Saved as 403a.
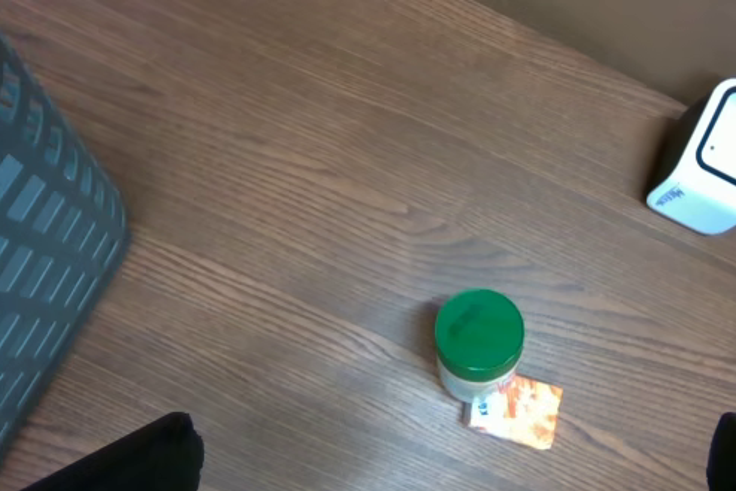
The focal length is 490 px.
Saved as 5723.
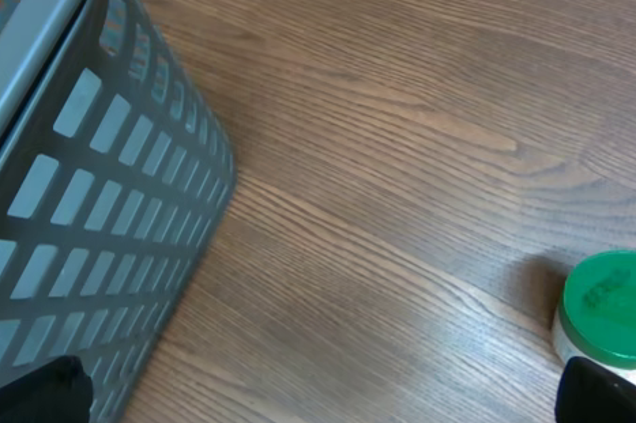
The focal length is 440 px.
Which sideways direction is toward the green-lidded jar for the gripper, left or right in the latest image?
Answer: Right.
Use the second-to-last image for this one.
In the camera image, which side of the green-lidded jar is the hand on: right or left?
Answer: Left.
